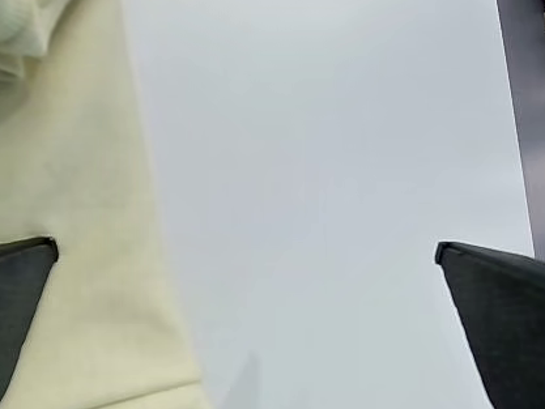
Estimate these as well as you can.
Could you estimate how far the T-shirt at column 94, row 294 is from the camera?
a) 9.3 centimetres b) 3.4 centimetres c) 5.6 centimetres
a
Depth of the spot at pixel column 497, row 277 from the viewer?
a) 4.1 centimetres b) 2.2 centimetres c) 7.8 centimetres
c
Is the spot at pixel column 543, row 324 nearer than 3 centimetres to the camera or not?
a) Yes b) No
b
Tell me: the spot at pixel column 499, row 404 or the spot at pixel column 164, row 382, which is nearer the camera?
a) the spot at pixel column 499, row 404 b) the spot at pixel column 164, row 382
a
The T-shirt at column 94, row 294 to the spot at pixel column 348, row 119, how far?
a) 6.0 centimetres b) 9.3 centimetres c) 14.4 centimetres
c
